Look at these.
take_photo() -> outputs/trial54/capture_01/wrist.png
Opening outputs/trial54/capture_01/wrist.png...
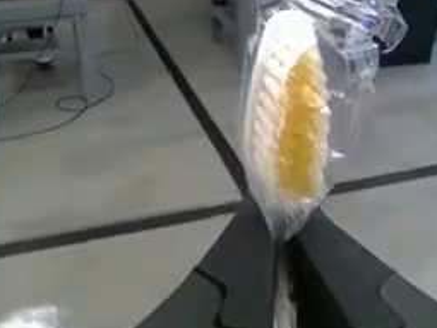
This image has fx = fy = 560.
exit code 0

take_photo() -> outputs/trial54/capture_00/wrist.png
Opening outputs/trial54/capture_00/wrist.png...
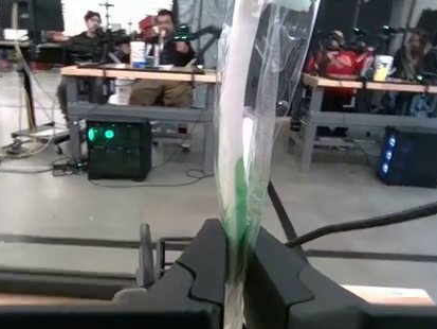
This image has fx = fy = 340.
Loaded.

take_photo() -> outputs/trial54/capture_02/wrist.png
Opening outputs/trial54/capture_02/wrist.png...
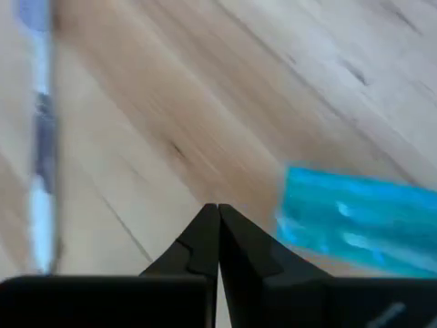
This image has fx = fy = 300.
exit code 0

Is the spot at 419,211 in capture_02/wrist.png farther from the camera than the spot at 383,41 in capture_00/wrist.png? No.
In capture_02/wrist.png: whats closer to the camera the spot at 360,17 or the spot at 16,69 The spot at 360,17.
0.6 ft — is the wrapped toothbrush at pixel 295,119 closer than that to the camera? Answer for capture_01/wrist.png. Yes.
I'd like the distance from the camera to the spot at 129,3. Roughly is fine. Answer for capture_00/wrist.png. Roughly 12 ft.
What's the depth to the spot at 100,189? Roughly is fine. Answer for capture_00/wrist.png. Roughly 8 ft.
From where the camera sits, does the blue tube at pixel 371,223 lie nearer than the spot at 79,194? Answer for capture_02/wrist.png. Yes.
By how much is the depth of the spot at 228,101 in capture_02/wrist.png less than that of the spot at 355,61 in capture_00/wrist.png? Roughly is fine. 10 ft.
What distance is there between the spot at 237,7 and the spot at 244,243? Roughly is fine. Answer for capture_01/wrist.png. Roughly 11 ft.
